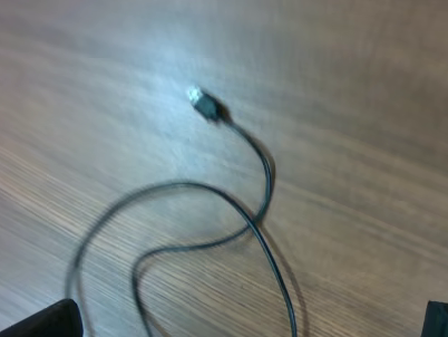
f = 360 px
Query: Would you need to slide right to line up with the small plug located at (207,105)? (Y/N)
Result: N
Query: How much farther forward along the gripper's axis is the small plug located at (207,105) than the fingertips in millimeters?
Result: 183
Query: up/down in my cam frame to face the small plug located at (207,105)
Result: up
